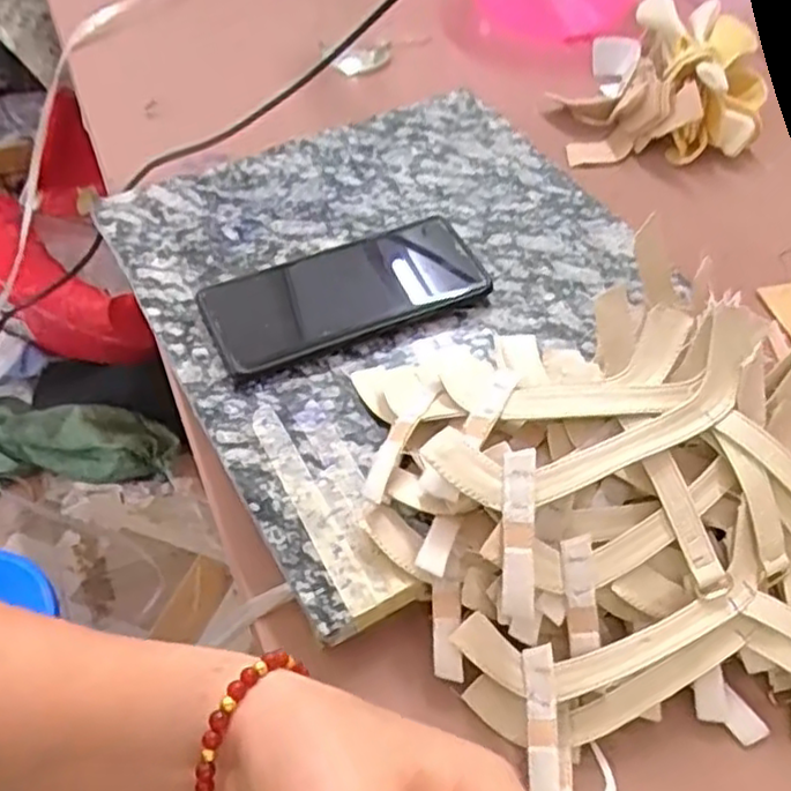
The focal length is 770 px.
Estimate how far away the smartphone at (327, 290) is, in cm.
45.8
